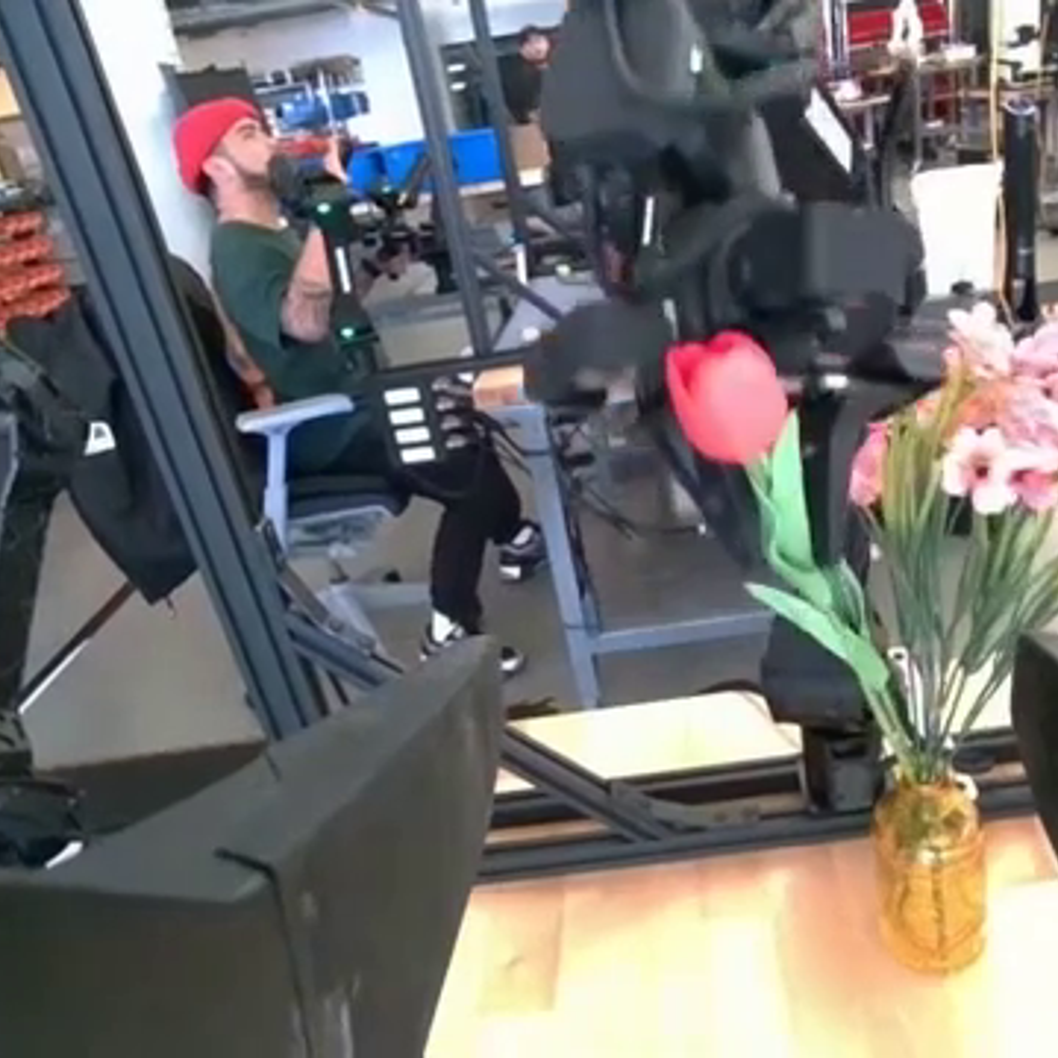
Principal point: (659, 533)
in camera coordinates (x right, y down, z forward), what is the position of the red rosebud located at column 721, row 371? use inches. (1.0, -2.2, 14.0)
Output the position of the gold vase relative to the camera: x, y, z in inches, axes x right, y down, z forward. (6.2, 7.0, 21.3)
